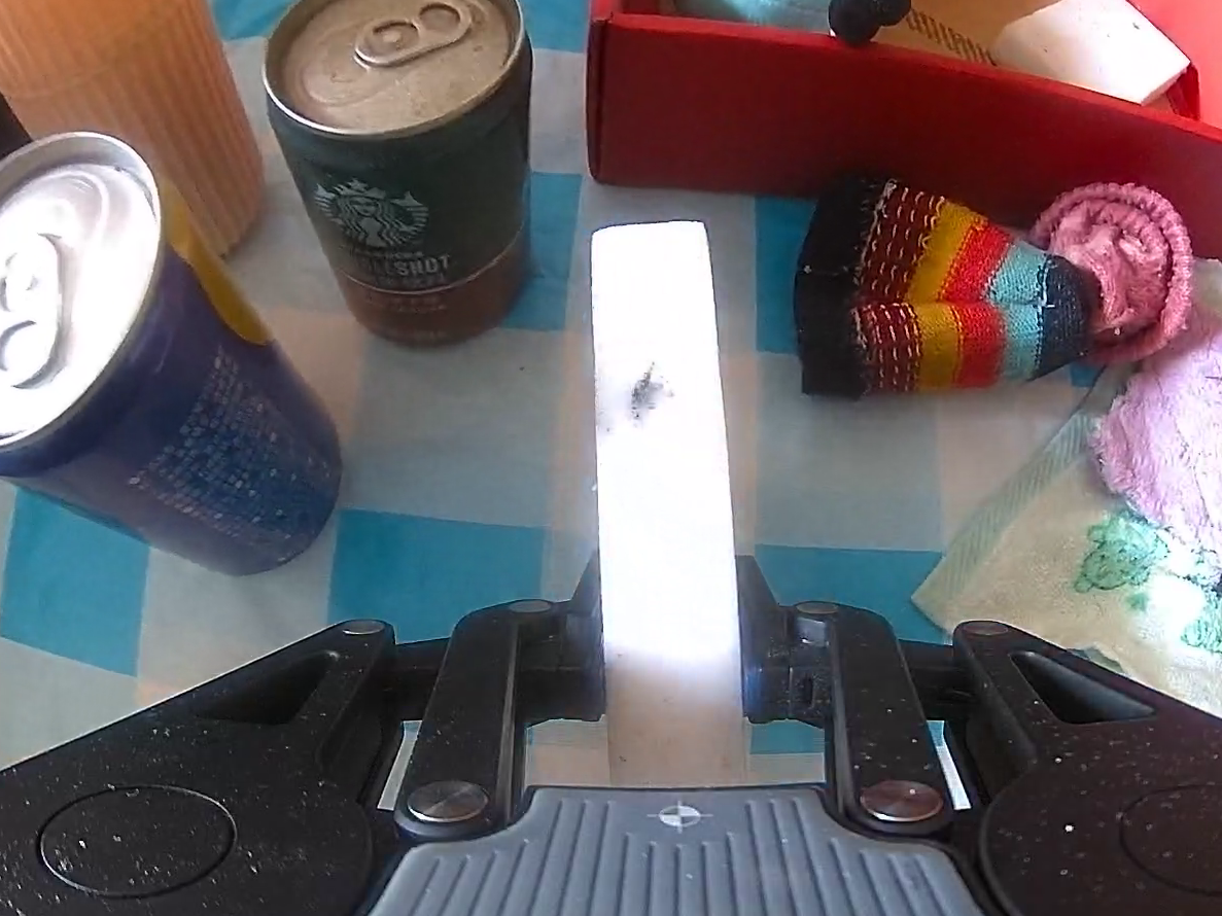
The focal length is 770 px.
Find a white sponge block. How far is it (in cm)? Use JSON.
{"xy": [661, 423], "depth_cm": 11.1}
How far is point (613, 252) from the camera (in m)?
0.116
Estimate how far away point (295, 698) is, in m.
0.077
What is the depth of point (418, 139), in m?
0.125
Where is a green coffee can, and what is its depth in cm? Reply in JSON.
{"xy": [404, 155], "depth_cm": 12.7}
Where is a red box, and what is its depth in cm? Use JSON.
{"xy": [949, 145], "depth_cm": 20.5}
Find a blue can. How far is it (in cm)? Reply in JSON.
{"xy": [105, 361], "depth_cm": 8.0}
